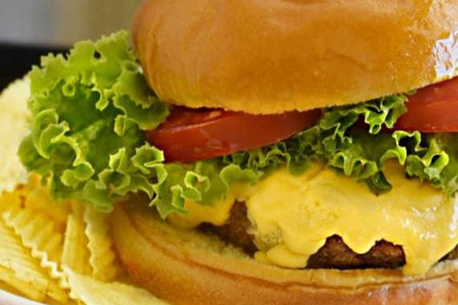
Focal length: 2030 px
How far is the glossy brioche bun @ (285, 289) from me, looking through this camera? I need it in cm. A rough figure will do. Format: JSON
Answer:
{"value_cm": 61}
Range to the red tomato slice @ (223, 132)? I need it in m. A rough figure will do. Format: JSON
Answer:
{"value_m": 0.61}
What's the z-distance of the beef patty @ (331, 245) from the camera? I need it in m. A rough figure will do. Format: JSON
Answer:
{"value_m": 0.61}
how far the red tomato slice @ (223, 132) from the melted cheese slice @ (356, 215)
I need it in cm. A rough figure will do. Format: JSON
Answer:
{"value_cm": 5}
